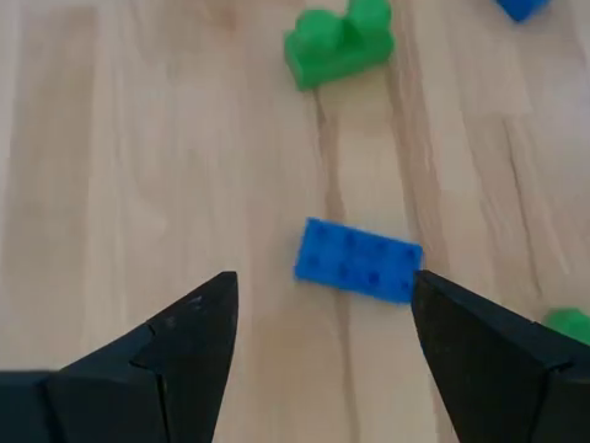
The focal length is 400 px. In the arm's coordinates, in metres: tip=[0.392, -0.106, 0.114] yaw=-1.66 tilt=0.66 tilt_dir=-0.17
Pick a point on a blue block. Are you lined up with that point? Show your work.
Blue block: at (359, 261)
Going straight down, the gripper lands at: (295, 324)
Gap right in the picture ~ 0.032 m
Gap up in the picture ~ 0.031 m
Picture right, in the arm's axes = (cos(yaw), sin(yaw)) = (cos(-1.66), sin(-1.66)) = (-0.089, -0.996)
Picture up, in the arm's axes = (-sin(yaw), cos(yaw)) = (0.996, -0.089)
Move = gap right * picture right + gap up * picture up = 0.032 * (-0.089, -0.996) + 0.031 * (0.996, -0.089) = (0.028, -0.035) m
Goal = tip + move = (0.392, -0.106) + (0.028, -0.035) = (0.420, -0.141) m
Length of the move = sqrt(0.028**2 + (-0.035)**2) = 0.045 m
Lined up (within 0.02 m)? 0.045 >= 0.02, so no
